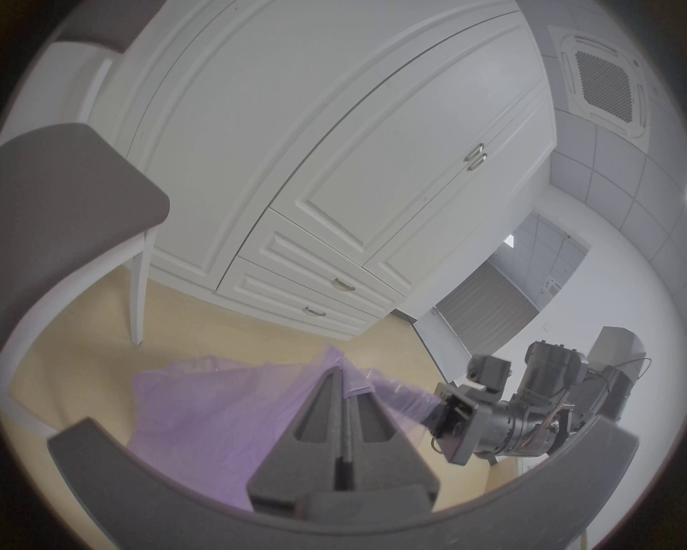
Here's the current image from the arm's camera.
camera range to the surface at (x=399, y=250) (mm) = 715
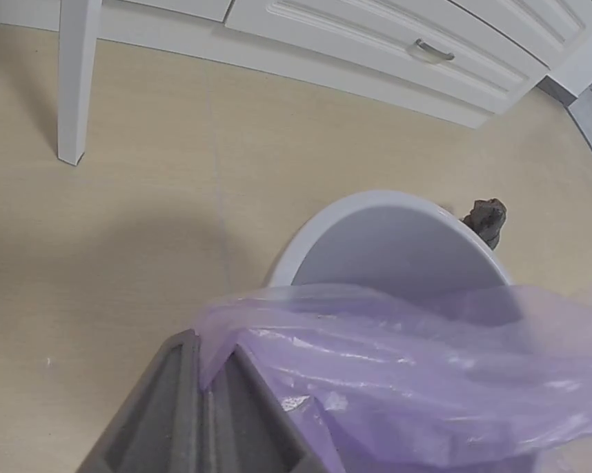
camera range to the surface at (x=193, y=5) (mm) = 424
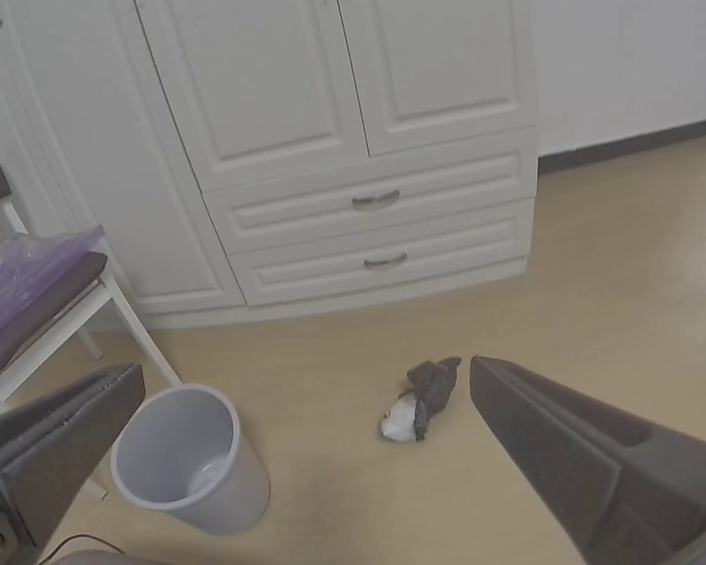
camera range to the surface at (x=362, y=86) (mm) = 640
